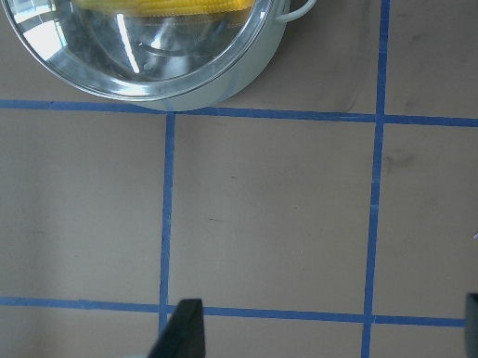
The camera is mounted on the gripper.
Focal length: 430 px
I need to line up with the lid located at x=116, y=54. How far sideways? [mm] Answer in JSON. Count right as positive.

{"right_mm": -196}

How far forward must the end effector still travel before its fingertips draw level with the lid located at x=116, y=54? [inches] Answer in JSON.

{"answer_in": 11.2}

